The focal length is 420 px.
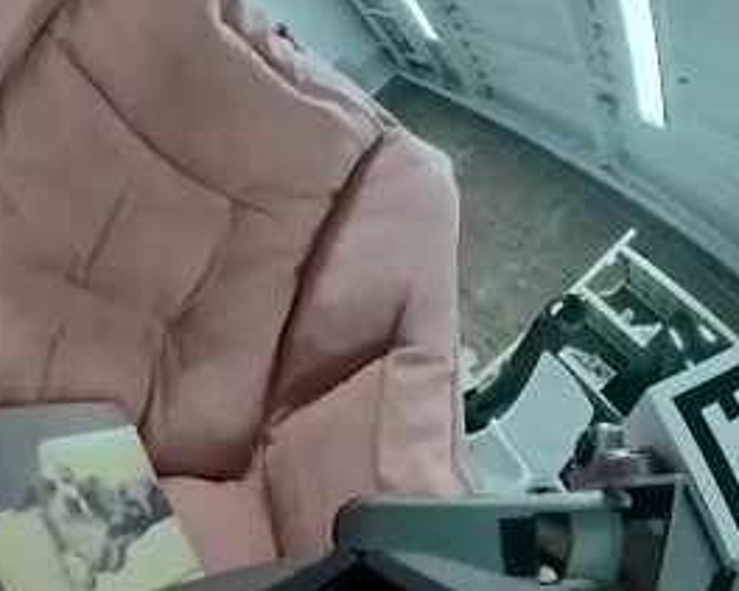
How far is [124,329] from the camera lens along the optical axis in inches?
13.73

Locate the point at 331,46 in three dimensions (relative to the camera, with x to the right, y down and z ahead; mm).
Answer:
(-464, -3219, 5119)

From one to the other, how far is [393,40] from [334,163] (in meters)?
5.690

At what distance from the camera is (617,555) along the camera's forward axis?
0.414 feet

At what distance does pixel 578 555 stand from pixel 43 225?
39.6 cm

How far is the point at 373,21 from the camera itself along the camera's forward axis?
5.000 m

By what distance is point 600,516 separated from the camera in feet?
0.430

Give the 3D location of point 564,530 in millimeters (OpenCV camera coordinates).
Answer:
(73, 85, 133)

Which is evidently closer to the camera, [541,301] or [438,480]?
[438,480]

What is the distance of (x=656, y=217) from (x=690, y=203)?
0.339 metres

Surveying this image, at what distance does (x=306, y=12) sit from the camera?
4.748 meters

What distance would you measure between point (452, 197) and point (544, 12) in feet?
11.676

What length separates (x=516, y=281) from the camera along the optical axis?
3838 millimetres

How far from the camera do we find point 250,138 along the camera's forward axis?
41.0cm

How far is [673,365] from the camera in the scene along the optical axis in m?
2.235

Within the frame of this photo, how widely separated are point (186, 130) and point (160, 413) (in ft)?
0.873

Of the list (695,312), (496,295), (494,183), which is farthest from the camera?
(494,183)

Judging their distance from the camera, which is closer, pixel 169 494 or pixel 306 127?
pixel 169 494

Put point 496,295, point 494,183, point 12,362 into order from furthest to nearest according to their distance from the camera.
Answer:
point 494,183, point 496,295, point 12,362

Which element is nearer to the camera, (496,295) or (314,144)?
(314,144)

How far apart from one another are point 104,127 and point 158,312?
0.173 metres

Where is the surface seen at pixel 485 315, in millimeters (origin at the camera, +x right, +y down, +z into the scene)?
(1075, 171, 3848)

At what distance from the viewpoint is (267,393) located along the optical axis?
1.449 feet
